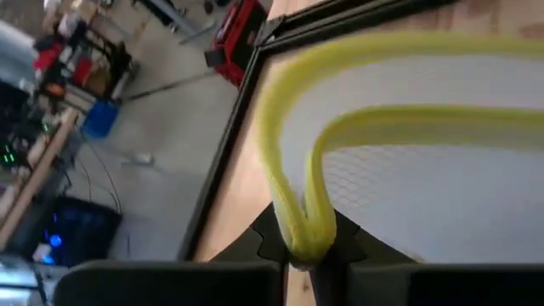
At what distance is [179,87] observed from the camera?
298.8 cm

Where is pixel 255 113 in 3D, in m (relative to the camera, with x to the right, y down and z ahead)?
(-0.035, -0.079, 0.518)

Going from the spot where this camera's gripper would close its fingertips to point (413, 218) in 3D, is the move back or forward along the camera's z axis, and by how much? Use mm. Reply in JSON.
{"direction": "forward", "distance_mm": 153}

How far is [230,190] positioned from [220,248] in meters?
0.095

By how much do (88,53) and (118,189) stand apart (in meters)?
2.102

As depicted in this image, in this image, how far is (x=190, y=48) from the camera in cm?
330.2

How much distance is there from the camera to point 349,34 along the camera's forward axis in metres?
0.444

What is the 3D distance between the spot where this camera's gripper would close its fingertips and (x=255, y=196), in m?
0.321

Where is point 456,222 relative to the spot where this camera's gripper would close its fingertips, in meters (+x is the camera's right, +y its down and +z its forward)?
(0.151, 0.040, 0.131)

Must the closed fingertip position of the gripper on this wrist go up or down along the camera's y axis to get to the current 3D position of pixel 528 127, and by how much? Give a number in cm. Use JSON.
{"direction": "up", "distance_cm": 4.3}

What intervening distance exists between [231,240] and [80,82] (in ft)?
13.658

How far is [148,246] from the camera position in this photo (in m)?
2.041

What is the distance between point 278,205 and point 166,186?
7.742 feet

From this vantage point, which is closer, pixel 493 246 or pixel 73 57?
pixel 493 246

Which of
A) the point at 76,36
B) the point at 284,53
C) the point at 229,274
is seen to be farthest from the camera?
the point at 76,36

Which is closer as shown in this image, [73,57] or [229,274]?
[229,274]

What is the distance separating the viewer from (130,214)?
8.025 ft

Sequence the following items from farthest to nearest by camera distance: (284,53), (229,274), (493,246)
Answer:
(284,53), (493,246), (229,274)

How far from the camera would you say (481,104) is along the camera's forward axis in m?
0.267

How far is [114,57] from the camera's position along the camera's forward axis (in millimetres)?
3880

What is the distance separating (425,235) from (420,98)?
5.98 inches

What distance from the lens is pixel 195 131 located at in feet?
7.675

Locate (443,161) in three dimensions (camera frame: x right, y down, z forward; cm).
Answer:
(16.6, 0.6, 26.7)

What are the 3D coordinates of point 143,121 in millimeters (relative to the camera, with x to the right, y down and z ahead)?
(-1547, -397, 3244)

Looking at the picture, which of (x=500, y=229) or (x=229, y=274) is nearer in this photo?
(x=229, y=274)

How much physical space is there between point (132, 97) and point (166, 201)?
7.890 ft

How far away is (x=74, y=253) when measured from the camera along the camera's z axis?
2.134 meters
